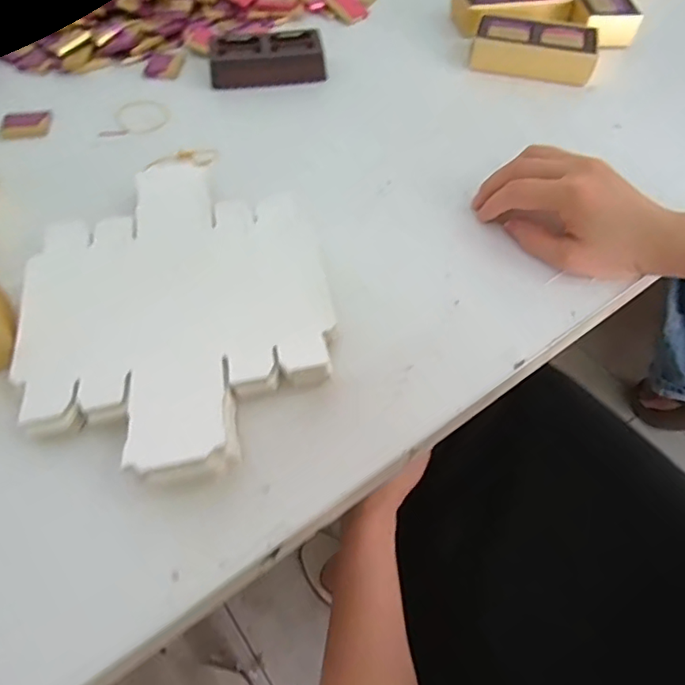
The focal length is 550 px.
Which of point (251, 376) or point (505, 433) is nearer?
point (251, 376)

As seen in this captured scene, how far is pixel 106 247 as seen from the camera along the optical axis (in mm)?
378

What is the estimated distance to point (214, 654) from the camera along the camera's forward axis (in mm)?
881

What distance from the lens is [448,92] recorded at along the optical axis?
0.526m

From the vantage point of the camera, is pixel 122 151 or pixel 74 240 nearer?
pixel 74 240

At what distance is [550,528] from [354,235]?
11.11 inches

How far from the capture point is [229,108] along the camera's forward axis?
50.2 centimetres

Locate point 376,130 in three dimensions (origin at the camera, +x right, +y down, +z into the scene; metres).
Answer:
(0.031, -0.190, 0.491)

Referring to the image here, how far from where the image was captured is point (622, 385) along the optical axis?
111.2cm

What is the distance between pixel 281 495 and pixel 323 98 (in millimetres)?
387

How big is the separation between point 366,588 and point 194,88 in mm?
458

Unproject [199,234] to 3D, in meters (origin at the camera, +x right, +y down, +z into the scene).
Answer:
(-0.101, -0.076, 0.386)

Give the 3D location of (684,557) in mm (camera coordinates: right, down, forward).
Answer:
(250, 157, 401)

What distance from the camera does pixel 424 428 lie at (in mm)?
322

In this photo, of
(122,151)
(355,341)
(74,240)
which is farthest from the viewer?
(122,151)

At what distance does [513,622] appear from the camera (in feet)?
1.405

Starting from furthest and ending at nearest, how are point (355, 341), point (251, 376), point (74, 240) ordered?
point (74, 240) → point (355, 341) → point (251, 376)

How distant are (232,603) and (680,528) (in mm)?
732

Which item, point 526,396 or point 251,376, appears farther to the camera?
point 526,396

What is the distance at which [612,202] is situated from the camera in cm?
36.2

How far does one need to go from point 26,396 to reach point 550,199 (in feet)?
1.129

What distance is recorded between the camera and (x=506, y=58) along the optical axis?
527 millimetres

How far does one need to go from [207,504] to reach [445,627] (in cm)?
26.7
